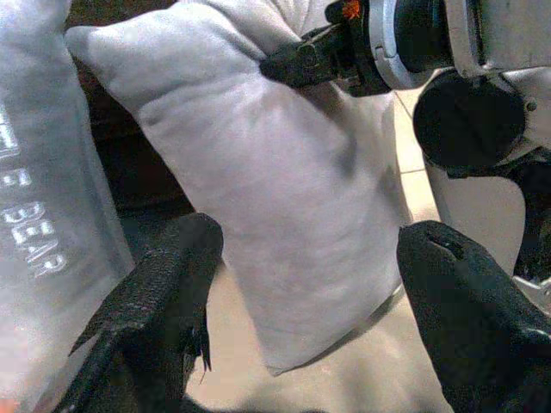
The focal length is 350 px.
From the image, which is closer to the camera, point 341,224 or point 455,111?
point 455,111

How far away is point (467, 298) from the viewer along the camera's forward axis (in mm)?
69

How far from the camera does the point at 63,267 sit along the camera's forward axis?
0.28 meters

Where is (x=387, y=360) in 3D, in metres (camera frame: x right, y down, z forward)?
(0.139, 0.196, 0.448)

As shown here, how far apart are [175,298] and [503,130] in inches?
9.86

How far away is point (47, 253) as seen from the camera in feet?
0.87

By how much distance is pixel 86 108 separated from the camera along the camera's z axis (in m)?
0.27

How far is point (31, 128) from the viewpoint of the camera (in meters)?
0.23

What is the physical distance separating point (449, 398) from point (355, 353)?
0.41 m

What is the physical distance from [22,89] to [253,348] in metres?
0.37

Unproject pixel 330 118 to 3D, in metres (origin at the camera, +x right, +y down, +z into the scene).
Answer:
(0.041, -0.071, 0.284)

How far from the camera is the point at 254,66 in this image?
0.834ft

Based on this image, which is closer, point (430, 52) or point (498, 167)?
point (430, 52)

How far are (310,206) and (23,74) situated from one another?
8.74 inches

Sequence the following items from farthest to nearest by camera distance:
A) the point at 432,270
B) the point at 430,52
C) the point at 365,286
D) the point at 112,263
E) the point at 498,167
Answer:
1. the point at 365,286
2. the point at 112,263
3. the point at 498,167
4. the point at 430,52
5. the point at 432,270

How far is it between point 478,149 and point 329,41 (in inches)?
5.35

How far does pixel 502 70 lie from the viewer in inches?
6.59

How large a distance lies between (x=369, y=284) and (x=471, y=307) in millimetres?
334

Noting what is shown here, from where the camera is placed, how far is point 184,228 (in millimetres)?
87

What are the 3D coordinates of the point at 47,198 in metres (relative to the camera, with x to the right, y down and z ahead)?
(-0.168, -0.006, 0.253)

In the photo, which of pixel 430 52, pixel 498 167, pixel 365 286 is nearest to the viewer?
pixel 430 52

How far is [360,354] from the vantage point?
17.76 inches

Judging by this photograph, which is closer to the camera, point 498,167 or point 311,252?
point 498,167
